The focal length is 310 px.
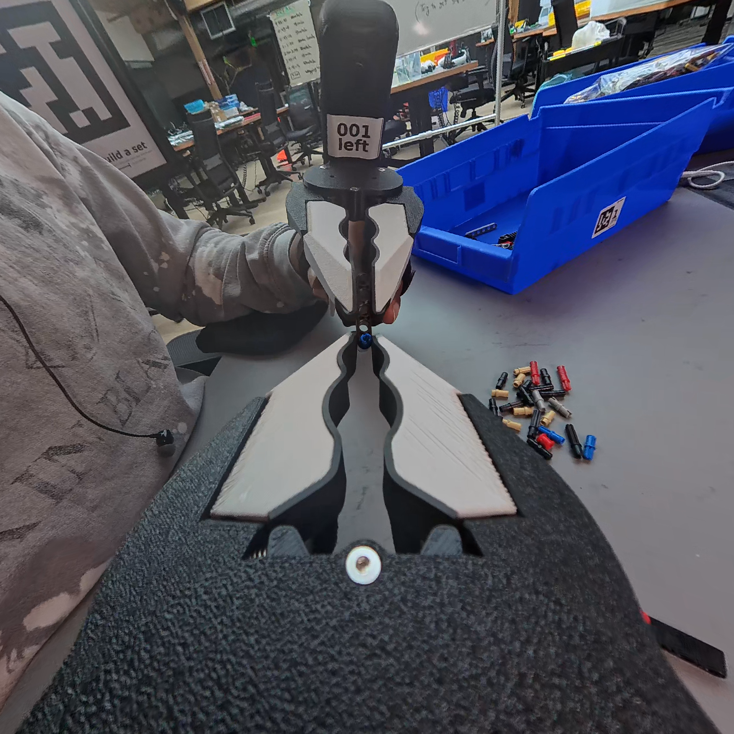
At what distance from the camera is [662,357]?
0.740 feet

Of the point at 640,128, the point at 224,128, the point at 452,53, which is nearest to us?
the point at 640,128

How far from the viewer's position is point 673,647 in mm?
123

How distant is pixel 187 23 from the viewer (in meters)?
4.832

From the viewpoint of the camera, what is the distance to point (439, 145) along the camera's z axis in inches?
137.95

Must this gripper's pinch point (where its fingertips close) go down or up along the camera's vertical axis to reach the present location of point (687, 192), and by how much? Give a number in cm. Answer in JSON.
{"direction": "up", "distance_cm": 20.0}

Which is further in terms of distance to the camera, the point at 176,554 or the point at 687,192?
the point at 687,192

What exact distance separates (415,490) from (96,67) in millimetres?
810

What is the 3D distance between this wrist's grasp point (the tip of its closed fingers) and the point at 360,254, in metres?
0.110

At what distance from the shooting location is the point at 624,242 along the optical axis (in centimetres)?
33.8

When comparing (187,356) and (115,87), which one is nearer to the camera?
(187,356)

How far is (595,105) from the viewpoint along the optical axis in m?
0.394

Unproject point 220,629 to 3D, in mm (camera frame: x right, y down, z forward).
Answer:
(-21, 38, 44)

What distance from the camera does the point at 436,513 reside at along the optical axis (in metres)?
0.065

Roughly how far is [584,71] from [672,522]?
9.088 ft

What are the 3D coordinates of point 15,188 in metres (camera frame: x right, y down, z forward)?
(-0.250, -0.127, 0.219)

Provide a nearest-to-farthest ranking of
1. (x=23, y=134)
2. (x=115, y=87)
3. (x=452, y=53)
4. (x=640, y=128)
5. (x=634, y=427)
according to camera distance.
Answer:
(x=634, y=427) < (x=23, y=134) < (x=640, y=128) < (x=115, y=87) < (x=452, y=53)

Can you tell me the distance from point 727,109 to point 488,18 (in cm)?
206.5

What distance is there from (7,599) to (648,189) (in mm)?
621

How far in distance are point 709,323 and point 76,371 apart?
468mm

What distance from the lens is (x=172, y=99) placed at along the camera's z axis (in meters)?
4.707

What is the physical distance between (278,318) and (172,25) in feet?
24.480

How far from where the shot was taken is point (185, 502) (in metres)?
0.065

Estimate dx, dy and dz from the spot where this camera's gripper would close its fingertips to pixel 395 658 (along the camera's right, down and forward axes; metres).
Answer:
(0.004, 0.054, -0.111)

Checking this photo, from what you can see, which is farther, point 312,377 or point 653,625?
point 653,625

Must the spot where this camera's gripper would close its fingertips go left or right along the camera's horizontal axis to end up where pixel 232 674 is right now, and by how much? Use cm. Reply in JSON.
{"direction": "left", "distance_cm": 1.8}

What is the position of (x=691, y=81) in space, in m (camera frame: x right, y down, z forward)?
(0.408, -0.359, 0.387)
